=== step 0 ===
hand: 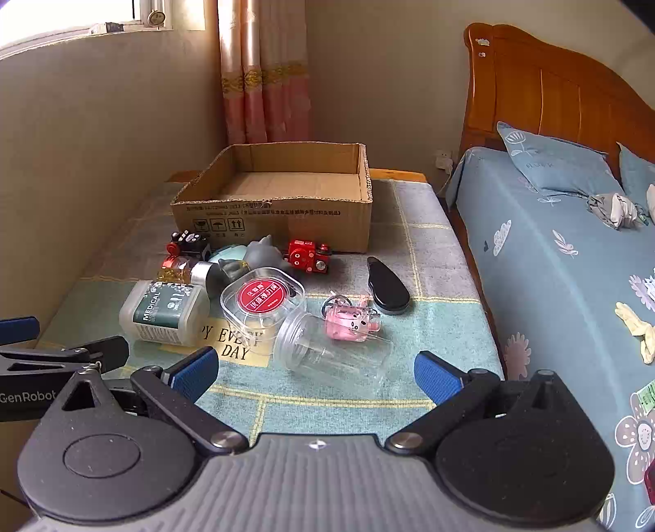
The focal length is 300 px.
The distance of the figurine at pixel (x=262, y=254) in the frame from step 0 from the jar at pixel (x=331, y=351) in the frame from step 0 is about 132 mm.
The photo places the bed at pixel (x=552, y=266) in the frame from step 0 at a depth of 560 mm.
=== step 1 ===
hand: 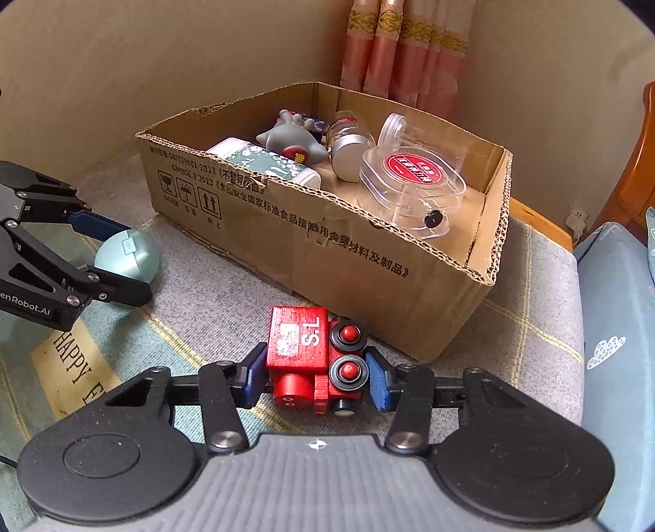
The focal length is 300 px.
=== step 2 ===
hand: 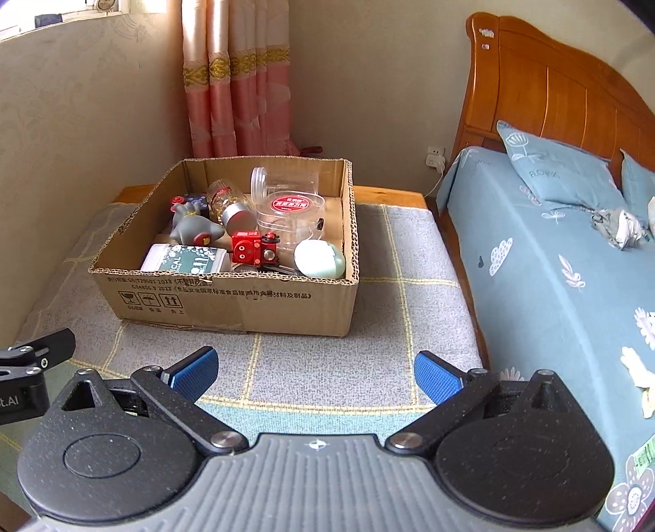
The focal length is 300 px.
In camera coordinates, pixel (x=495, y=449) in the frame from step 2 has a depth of 47 mm.
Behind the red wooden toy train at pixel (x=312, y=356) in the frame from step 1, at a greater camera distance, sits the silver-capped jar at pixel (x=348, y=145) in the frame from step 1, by 107 mm.
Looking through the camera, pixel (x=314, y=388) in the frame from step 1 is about 123 mm away.
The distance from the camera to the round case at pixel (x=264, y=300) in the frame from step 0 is 283 mm.
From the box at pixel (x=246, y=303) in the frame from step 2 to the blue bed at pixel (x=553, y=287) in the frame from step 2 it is 633 mm.
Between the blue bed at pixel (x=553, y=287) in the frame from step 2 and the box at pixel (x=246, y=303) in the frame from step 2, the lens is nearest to the box.
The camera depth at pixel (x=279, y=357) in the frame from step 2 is 274 mm.
